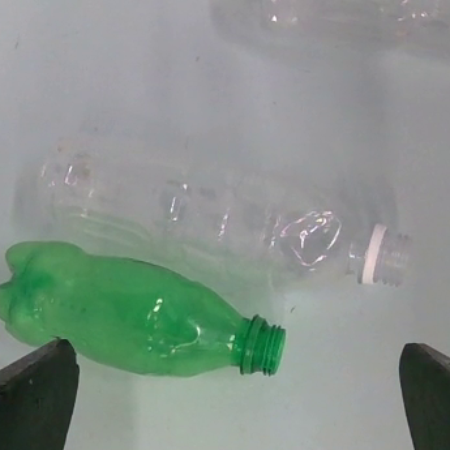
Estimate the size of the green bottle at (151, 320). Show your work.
Physical size ≈ 15.2 cm
Opposite edges: (7, 282), (280, 355)
Apparent size = √((280 − 7)² + (355 − 282)²) = 283 px
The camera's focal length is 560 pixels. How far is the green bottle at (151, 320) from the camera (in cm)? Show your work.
Distance from the camera = focal length × physical size / apparent size = 560 × 15.2 / 283 = 30.1 cm
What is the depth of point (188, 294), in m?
0.293
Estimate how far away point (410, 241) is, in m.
0.289
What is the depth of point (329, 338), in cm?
31.3
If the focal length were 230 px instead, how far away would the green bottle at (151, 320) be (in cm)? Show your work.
Distance from the camera = focal length × physical size / apparent size = 230 × 15.2 / 283 = 12.4 cm
